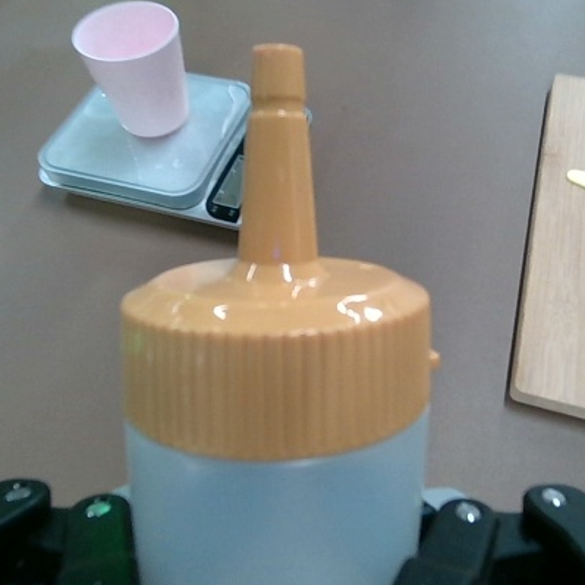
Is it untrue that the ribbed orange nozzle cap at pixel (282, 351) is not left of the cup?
no

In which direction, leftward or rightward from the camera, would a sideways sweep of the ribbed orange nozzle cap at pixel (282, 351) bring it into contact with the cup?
leftward

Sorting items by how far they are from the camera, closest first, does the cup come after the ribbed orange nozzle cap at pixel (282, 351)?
yes

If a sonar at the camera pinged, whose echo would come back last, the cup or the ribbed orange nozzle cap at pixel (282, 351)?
the cup

